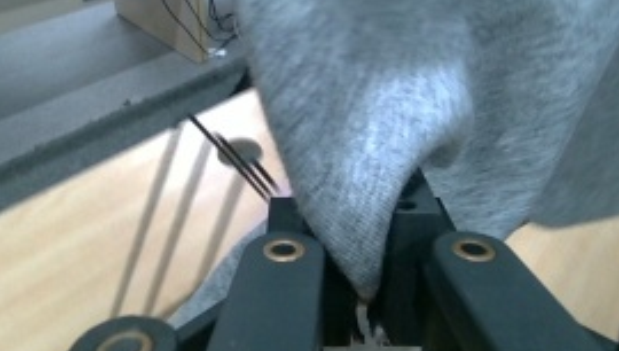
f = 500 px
Q: Nearer to camera: the surface at (67, 274), or the surface at (404, 166)?
Options: the surface at (404, 166) | the surface at (67, 274)
A: the surface at (404, 166)
Q: Nearer to camera: the surface at (413, 152), or the surface at (478, 159)?
Options: the surface at (478, 159) | the surface at (413, 152)
A: the surface at (413, 152)
Q: Nearer to camera: the surface at (498, 164), or the grey cloth at (409, 60)?
Options: the grey cloth at (409, 60) | the surface at (498, 164)
A: the grey cloth at (409, 60)
Q: Nearer to camera: the surface at (49, 242), or the surface at (333, 74)?
Options: the surface at (49, 242) | the surface at (333, 74)
A: the surface at (333, 74)
Q: Report the point-to-point distance between the surface at (67, 274) and the grey cloth at (409, 60).
Options: 16.0 inches | 30.7 inches
A: 16.0 inches
Q: need distance the surface at (478, 159) to the surface at (49, 242)
Options: 16.8 inches | 25.0 inches
A: 16.8 inches
